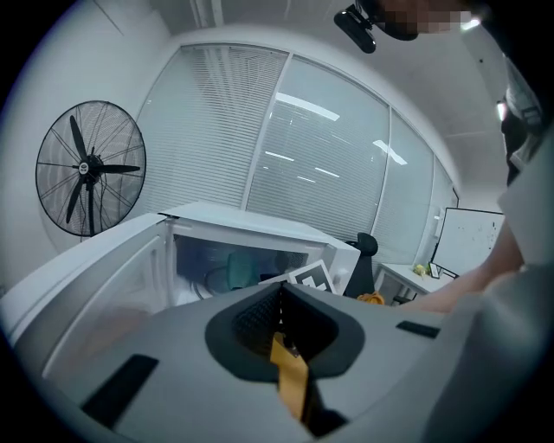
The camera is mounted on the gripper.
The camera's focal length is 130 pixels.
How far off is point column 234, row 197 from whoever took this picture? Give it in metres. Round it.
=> 0.82
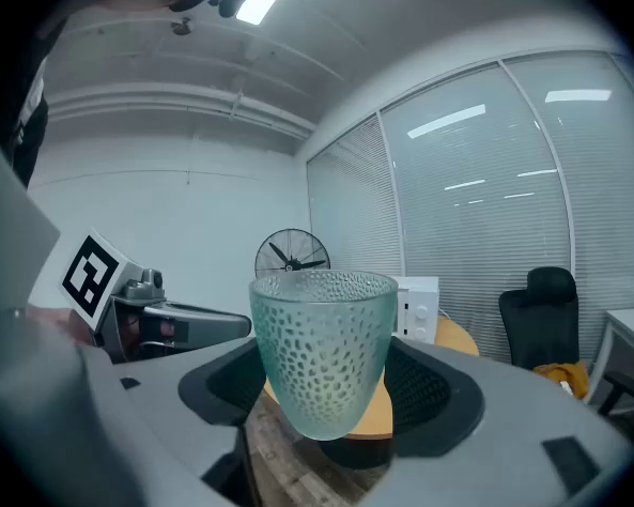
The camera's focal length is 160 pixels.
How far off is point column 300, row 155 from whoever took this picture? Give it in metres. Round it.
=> 2.02
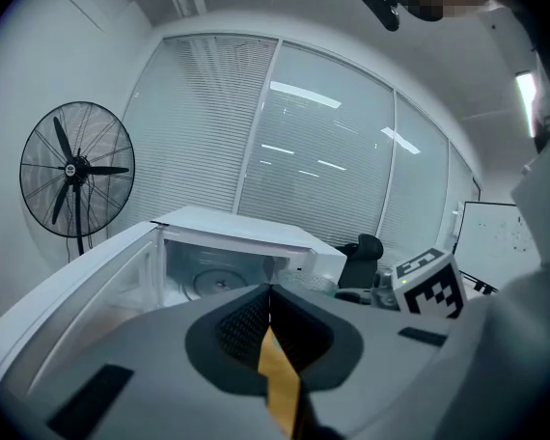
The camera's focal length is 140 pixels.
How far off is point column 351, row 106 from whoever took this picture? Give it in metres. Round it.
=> 0.86
